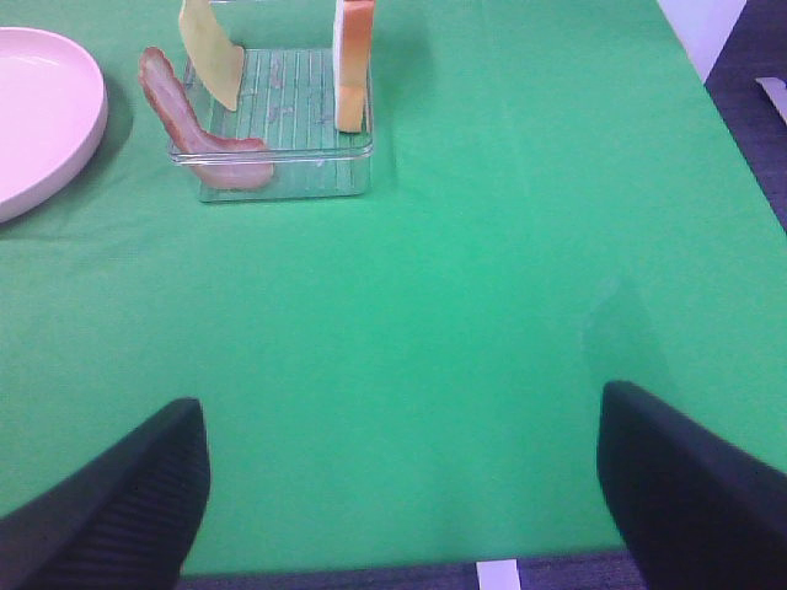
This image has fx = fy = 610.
Which edge of the bacon strip, left or right as the camera sees it, should a person grab to hold it at the end nearest the gripper?
Answer:
Right
Is the claim 'the bacon strip is not on the left side of the photo' correct?
Answer:
No
